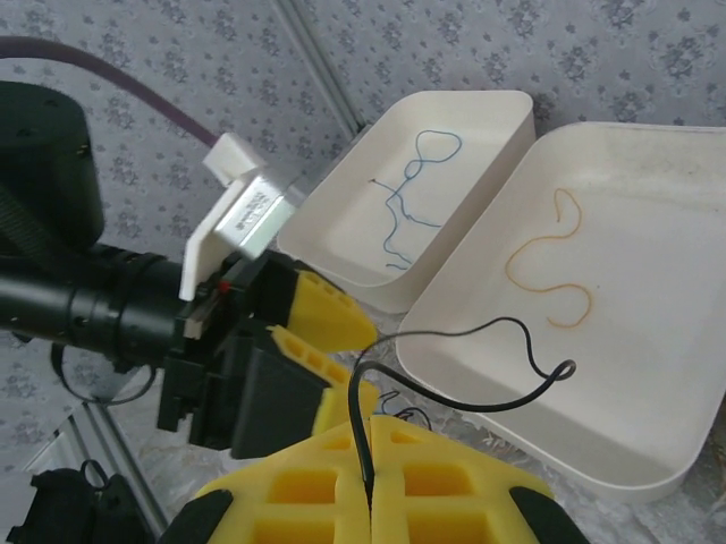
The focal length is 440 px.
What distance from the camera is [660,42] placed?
47.7cm

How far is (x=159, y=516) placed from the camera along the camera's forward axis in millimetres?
531

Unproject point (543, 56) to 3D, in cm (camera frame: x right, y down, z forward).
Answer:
(23.5, -28.4, 57.5)

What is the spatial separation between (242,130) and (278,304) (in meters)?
0.630

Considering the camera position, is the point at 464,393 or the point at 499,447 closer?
the point at 499,447

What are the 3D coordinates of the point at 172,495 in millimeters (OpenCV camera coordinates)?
(-236, 276, 541)

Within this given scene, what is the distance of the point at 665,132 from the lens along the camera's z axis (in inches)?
17.93

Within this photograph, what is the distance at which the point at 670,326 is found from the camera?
400mm

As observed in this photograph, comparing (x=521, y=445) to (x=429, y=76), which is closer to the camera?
(x=521, y=445)

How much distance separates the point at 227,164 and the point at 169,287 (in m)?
0.068

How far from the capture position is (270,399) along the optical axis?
7.43 inches

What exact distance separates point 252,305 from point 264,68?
69.0cm

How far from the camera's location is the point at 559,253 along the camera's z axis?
1.647ft

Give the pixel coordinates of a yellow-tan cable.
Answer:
(546,290)

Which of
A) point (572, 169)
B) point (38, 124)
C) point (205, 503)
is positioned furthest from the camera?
point (572, 169)

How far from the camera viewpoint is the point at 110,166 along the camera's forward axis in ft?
2.237

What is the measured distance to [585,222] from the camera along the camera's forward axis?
1.684 ft

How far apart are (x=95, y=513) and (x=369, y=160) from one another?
0.598m
